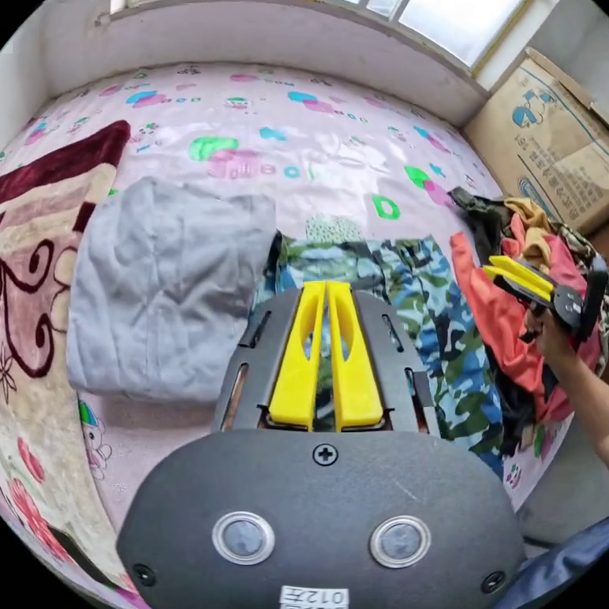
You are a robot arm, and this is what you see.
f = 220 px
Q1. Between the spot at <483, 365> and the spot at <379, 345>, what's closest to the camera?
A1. The spot at <379, 345>, by the look of it.

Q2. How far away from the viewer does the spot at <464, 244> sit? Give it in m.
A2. About 0.590 meters from the camera.

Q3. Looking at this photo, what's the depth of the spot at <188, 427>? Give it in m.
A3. I'd estimate 0.311 meters.

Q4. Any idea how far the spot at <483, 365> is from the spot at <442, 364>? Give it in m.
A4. It comes to 0.120 meters.

